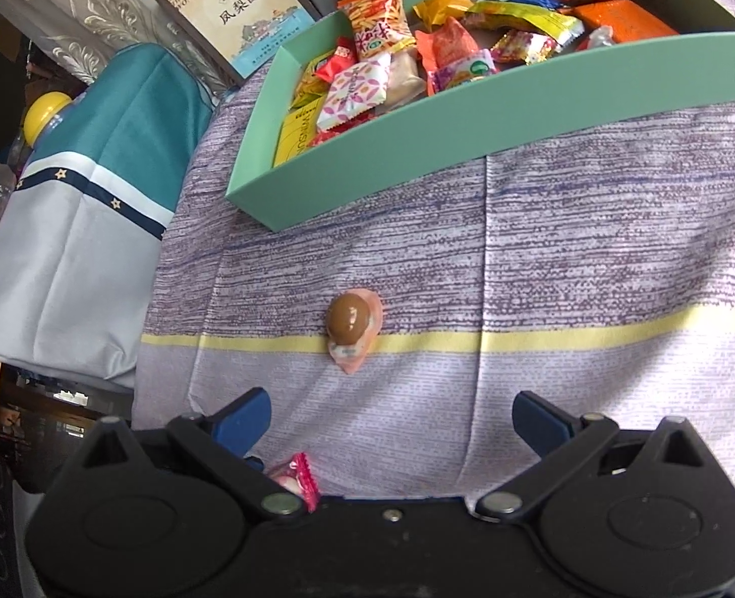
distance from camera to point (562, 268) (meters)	0.168
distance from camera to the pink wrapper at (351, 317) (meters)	0.211
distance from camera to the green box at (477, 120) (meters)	0.190
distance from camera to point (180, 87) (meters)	0.500
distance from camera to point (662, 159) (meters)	0.151
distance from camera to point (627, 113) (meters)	0.164
